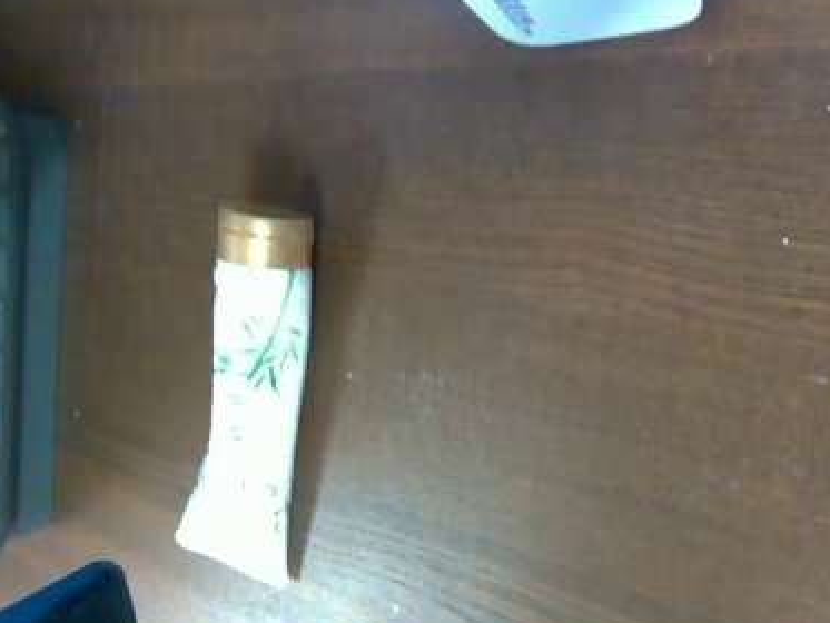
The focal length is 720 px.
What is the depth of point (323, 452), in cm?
40.3
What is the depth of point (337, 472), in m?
0.40
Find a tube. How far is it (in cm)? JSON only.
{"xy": [239, 501], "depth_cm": 39.1}
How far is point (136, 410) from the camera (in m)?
0.50
